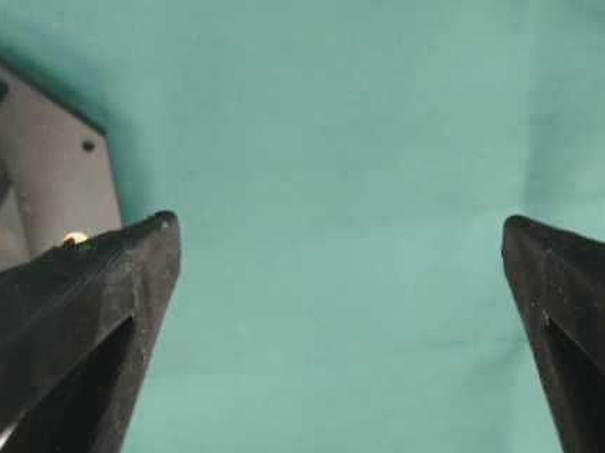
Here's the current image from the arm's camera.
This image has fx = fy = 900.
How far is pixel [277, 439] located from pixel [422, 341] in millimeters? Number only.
94
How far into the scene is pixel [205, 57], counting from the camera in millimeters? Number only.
381
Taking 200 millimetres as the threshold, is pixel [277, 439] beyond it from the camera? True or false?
True
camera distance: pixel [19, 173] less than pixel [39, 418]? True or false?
False
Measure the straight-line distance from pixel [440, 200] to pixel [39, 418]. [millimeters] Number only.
308
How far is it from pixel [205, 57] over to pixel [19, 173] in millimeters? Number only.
91
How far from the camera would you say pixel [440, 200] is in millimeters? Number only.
422
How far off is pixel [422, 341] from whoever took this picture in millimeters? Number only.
459
